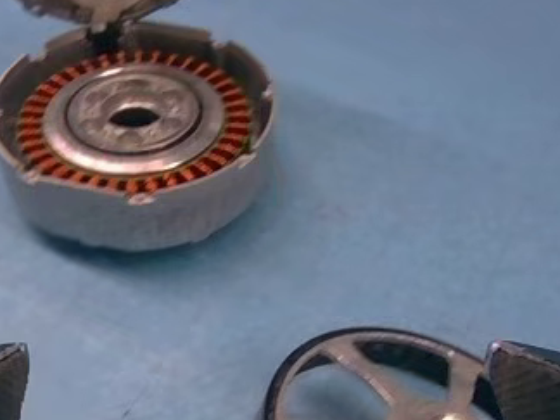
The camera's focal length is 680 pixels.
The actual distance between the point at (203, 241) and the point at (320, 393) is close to 6.7cm.
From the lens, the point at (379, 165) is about 26.9cm away.
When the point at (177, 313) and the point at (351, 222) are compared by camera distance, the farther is the point at (351, 222).
